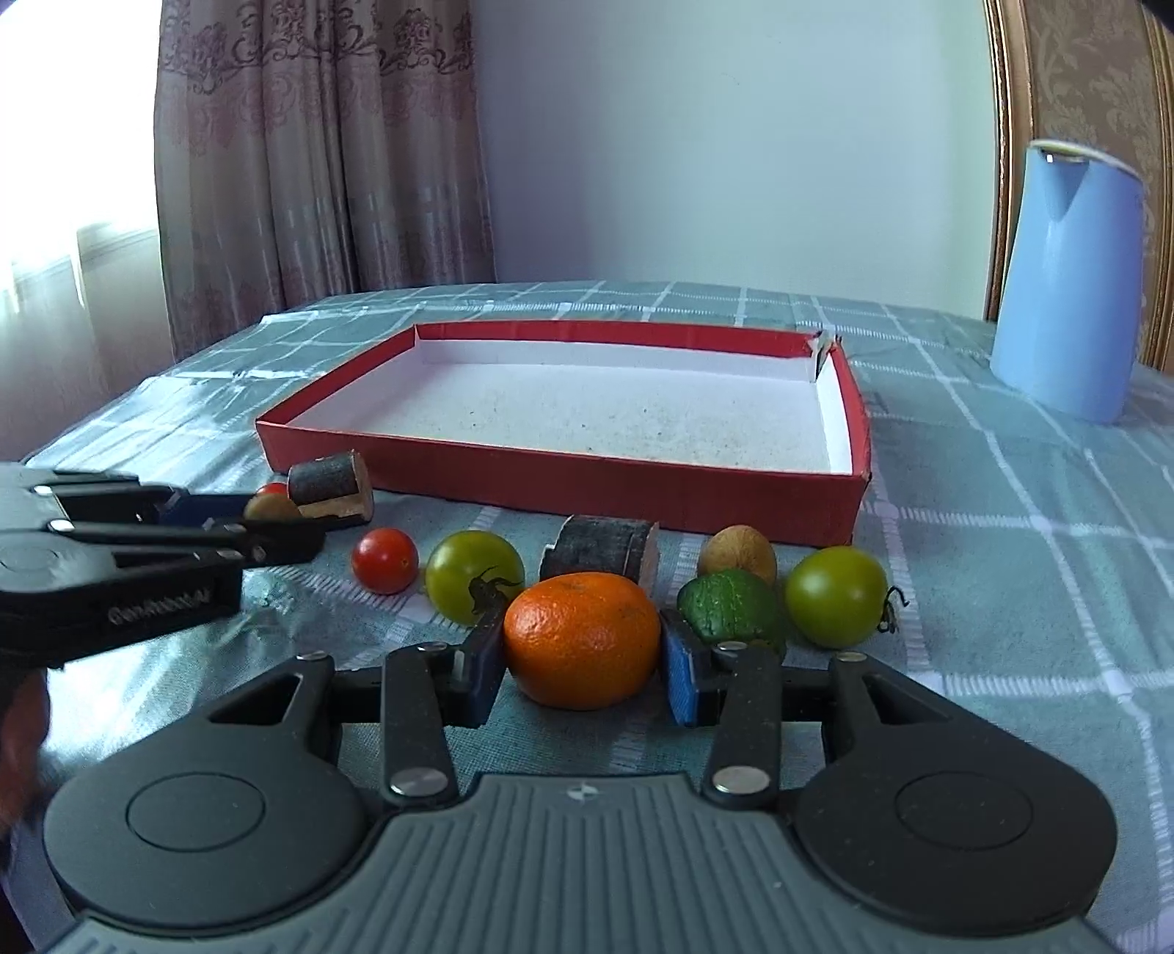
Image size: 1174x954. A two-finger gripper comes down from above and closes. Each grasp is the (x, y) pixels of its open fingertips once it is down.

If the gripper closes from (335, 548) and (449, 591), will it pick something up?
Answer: No

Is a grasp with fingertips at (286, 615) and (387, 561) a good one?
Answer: No

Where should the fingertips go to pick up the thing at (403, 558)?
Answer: [[340, 575], [440, 564]]

